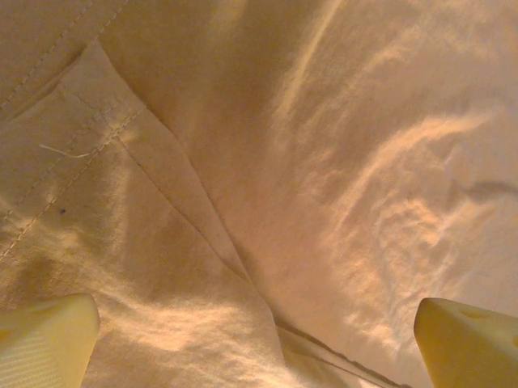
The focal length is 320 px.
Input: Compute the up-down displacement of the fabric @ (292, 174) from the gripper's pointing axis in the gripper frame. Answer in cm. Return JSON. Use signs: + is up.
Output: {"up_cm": 1.7}
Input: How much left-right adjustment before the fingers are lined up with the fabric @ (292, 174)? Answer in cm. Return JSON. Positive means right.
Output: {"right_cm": 1.6}
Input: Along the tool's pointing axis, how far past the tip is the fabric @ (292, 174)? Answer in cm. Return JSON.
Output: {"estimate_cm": 6.6}
